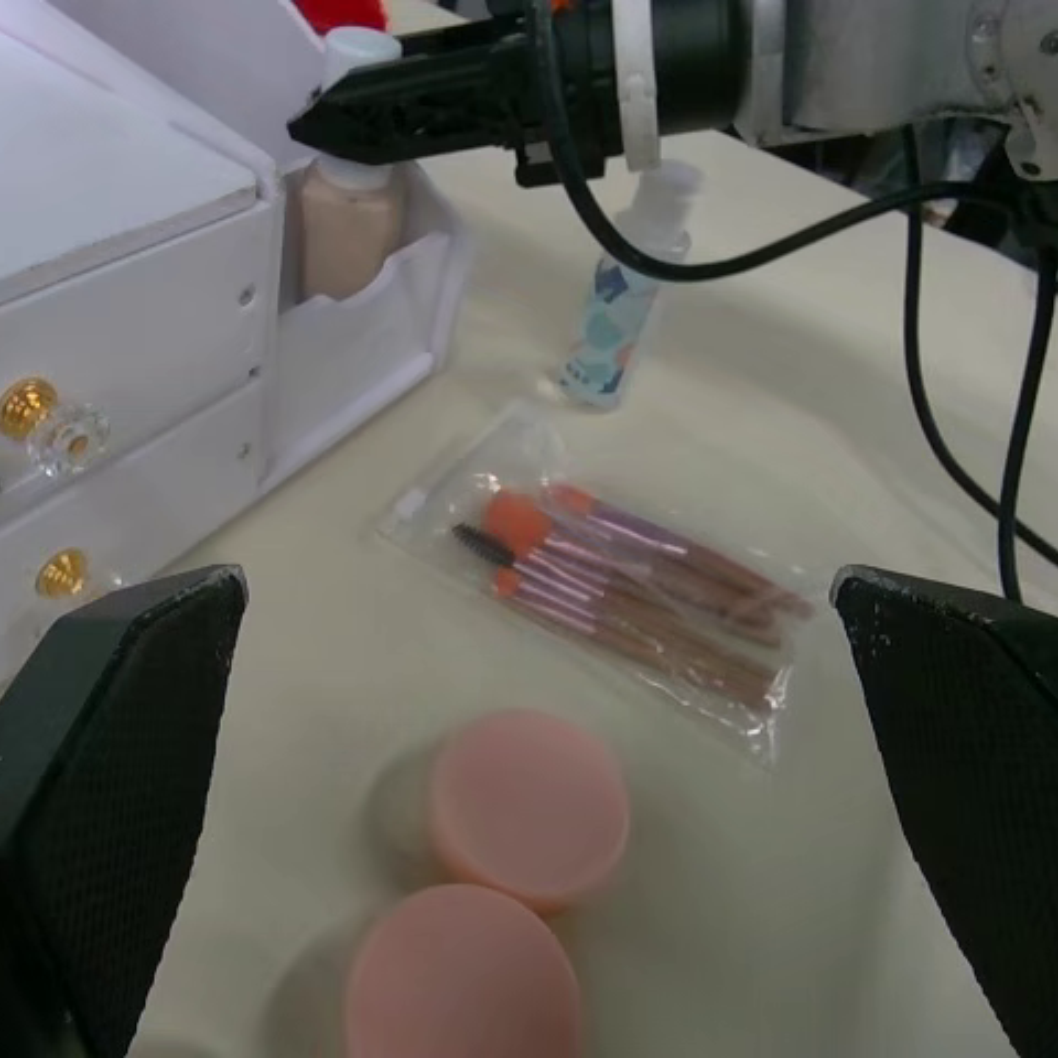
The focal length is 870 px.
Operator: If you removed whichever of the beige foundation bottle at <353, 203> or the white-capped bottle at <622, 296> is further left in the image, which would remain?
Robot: the white-capped bottle
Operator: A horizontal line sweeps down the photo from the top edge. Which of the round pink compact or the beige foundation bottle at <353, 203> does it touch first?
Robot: the beige foundation bottle
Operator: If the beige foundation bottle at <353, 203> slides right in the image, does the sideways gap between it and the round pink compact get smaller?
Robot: yes
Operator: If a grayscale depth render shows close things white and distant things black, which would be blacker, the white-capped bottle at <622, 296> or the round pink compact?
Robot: the white-capped bottle
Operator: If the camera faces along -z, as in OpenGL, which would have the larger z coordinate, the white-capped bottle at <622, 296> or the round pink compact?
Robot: the round pink compact
